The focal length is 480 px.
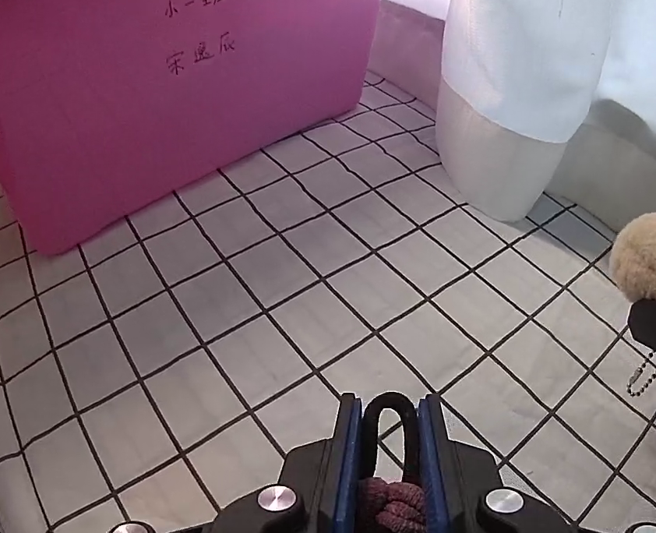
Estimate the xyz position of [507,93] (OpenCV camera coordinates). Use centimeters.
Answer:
(10.8, -10.8, 26.7)

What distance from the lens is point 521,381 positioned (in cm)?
22.9

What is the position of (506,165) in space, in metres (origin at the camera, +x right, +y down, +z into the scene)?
(0.116, -0.068, 0.295)

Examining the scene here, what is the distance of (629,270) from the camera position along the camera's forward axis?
16.4 cm

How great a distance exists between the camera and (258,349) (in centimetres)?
24.3

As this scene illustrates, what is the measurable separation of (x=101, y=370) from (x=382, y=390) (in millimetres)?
148

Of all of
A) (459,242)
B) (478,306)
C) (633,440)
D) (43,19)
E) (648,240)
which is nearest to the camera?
(648,240)

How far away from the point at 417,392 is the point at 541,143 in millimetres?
175

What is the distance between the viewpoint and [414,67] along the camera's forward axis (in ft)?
1.41

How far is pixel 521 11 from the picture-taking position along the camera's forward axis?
233 mm

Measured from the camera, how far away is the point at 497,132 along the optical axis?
0.937ft

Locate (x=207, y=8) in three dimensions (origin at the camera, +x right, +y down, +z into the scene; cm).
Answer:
(-7.3, -14.8, 24.2)

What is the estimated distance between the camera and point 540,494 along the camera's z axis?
0.19m

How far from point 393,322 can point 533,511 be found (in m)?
0.19

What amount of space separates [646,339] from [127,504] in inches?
9.07

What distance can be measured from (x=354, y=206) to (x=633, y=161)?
208 mm

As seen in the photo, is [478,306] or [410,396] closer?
[410,396]

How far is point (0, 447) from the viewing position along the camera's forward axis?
0.19 metres

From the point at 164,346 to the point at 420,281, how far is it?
149mm

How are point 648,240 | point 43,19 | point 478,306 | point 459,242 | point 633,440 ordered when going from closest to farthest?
point 648,240
point 43,19
point 633,440
point 478,306
point 459,242

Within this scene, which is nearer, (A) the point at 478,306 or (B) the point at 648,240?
(B) the point at 648,240

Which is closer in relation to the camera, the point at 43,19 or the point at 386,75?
the point at 43,19

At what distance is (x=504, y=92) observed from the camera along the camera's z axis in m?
0.27
